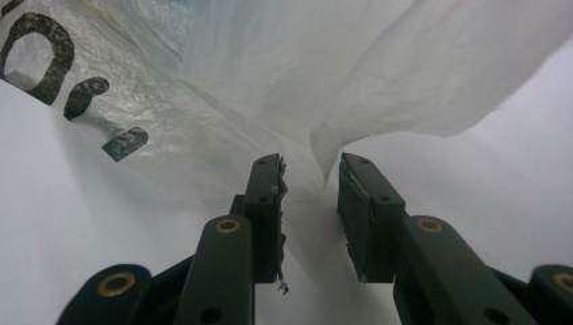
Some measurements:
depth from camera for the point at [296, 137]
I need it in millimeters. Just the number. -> 145
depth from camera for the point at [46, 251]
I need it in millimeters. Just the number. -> 147
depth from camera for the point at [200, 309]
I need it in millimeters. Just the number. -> 48
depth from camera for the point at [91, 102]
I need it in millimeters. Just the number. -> 152
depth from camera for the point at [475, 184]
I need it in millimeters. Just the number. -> 136
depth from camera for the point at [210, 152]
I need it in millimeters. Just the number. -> 153
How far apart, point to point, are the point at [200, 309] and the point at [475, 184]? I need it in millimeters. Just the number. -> 136
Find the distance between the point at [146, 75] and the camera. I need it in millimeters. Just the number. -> 165
